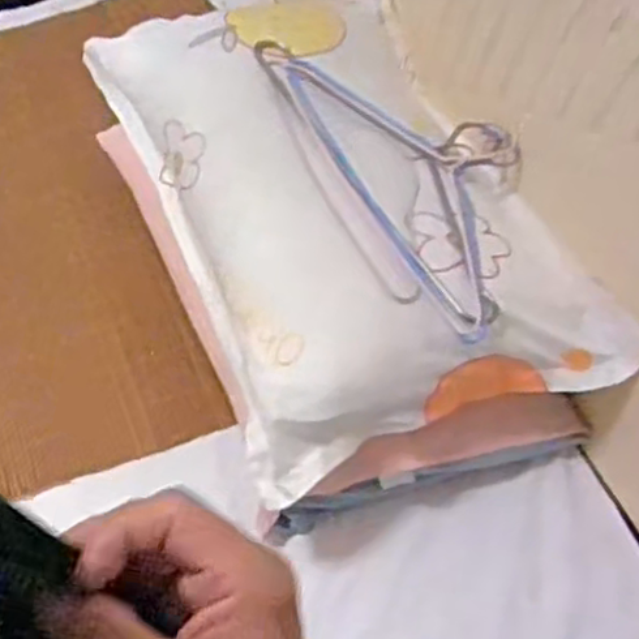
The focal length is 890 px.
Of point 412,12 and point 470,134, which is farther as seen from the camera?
point 412,12

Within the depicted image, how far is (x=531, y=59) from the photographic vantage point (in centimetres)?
104.9

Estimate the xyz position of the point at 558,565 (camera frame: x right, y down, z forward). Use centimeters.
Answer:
(25.8, 26.6, 96.6)

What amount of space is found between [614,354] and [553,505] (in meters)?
0.185

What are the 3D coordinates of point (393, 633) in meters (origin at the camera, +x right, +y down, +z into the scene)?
(0.076, 0.325, 0.912)

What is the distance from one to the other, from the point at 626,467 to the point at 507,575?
182mm

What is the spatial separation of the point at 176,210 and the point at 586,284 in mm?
489

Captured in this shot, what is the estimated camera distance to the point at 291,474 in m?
0.883

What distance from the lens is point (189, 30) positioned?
1139 millimetres

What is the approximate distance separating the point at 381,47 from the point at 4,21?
0.811 m

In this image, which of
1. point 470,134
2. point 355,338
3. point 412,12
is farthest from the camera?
point 412,12

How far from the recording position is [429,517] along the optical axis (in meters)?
0.989

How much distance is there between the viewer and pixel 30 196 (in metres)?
1.784

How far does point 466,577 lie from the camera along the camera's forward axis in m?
0.954

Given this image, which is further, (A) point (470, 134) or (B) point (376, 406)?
(A) point (470, 134)

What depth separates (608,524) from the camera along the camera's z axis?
1.004 meters

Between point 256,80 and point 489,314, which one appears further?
point 256,80

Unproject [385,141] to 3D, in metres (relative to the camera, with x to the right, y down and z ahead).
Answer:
(0.076, -0.208, 1.060)

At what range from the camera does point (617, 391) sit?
3.259ft

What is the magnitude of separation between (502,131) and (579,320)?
0.253m

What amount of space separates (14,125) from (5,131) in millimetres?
21

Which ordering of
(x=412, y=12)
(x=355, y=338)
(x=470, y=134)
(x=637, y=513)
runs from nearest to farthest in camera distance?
(x=355, y=338) → (x=637, y=513) → (x=470, y=134) → (x=412, y=12)

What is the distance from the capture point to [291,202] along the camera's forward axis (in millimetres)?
959
